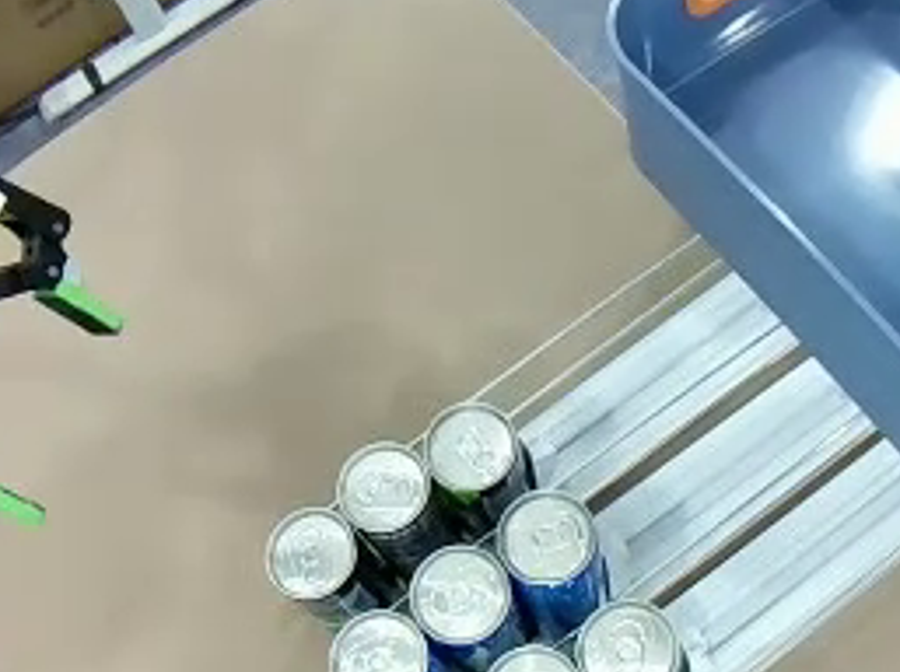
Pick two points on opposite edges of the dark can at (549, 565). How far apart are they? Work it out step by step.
Actual size: about 4.6 cm
Endpoints: (513, 579), (598, 546)
Size in pixels = sqrt((598 - 513)^2 + (579 - 546)^2) = 91 px
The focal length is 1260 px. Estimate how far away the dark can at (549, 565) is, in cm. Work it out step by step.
Distance from the camera = focal length * actual size / size in pixels = 1260 * 4.6 / 91 = 63.7 cm
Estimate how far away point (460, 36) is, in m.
0.937
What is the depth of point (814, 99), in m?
0.610
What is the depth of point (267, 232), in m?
0.889
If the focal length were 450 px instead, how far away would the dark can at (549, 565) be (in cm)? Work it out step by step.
Distance from the camera = focal length * actual size / size in pixels = 450 * 4.6 / 91 = 22.7 cm
